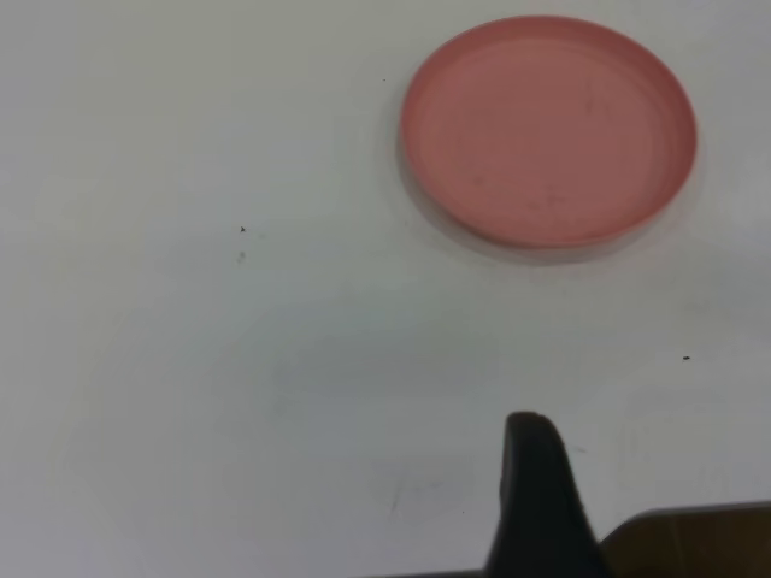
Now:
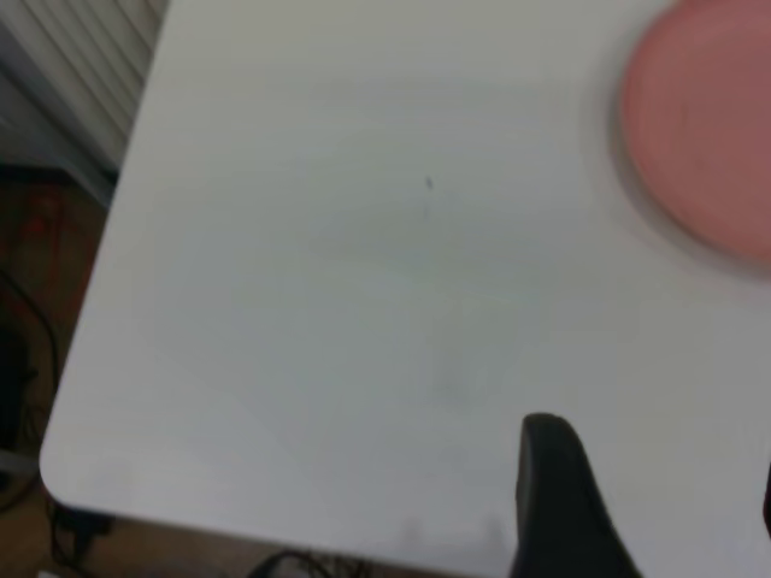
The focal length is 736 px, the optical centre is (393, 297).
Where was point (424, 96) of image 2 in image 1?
[225, 155]
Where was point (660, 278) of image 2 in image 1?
[462, 280]
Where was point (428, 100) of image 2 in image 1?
[229, 158]
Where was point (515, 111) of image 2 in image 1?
[311, 157]
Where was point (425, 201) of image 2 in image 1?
[239, 247]
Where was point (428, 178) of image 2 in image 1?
[239, 226]
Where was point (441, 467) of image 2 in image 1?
[288, 493]
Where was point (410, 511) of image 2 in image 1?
[262, 543]
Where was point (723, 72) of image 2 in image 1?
[484, 103]
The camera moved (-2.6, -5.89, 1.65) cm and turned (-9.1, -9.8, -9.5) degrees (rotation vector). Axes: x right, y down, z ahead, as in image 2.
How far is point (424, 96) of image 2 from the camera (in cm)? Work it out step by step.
In image 1: (225, 155)
Lens distortion: small
Without the rotation = (225, 155) rotated by (9.1, 9.8, 9.5) degrees = (385, 17)
Shift in y = 17 - 96 = -79 px
Pixels from centre = 17 - 297 = -280 px
Depth = (focal length · move down - pixels from centre · move ahead) / shift = (736 · (-5.89) - (-280) · 1.65) / (-79) = (-4335.04 - (-462)) / (-79) = -3873.04 / (-79) = 49.0 cm
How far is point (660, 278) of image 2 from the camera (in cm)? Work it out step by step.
In image 1: (462, 280)
Lens distortion: small
Without the rotation = (462, 280) rotated by (9.1, 9.8, 9.5) degrees = (606, 183)
Shift in y = 183 - 278 = -95 px
Pixels from centre = 183 - 297 = -114 px
Depth = (focal length · move down - pixels from centre · move ahead) / shift = (736 · (-5.89) - (-114) · 1.65) / (-95) = (-4335.04 - (-188.1)) / (-95) = -4146.94 / (-95) = 43.7 cm
